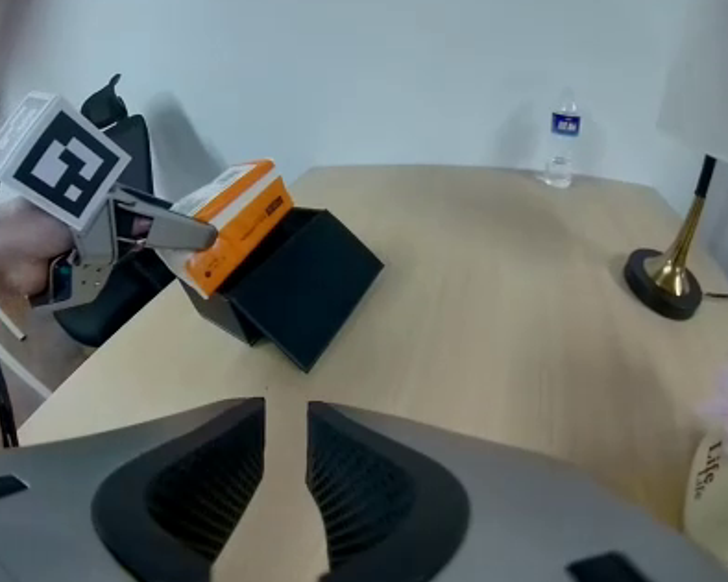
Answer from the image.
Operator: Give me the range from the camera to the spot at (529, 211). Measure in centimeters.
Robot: 49.9 centimeters
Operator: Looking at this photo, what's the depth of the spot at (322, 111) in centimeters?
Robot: 67.5 centimeters
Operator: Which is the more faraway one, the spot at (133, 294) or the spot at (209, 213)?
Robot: The spot at (133, 294)
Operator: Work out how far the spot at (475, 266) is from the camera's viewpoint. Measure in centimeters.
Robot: 40.3 centimeters
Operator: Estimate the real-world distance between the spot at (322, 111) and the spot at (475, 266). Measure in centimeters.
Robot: 59.4 centimeters
